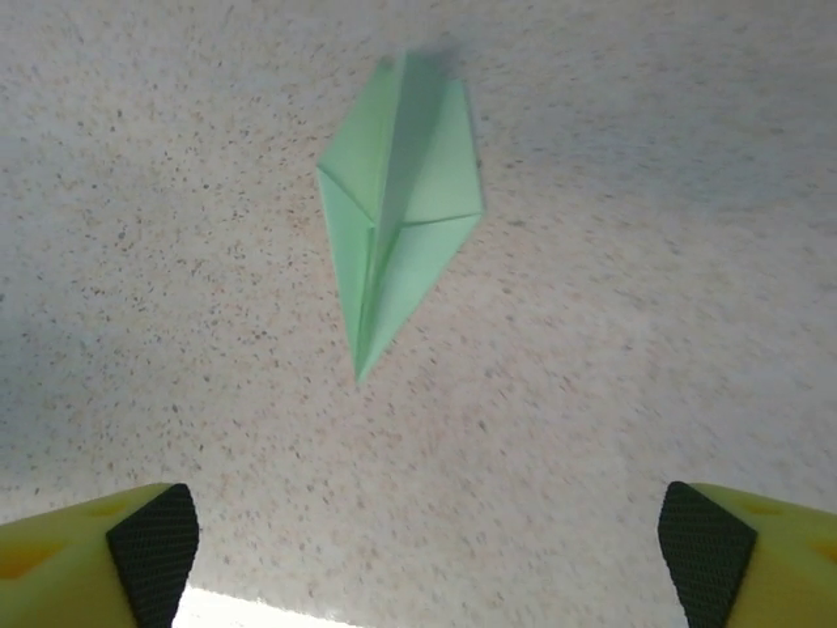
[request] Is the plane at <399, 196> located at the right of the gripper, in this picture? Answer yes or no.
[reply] no
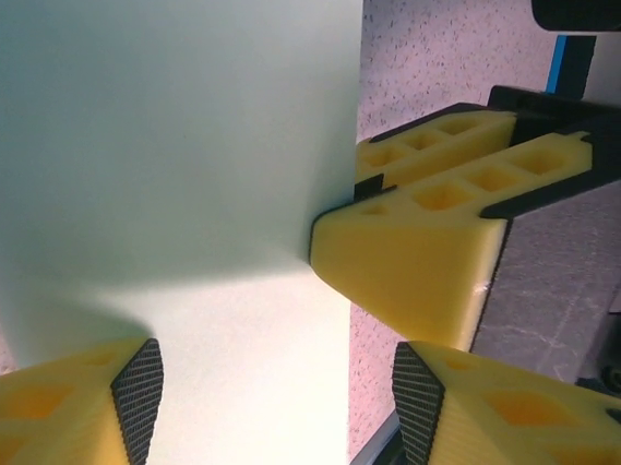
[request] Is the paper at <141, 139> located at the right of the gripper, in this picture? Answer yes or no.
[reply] no
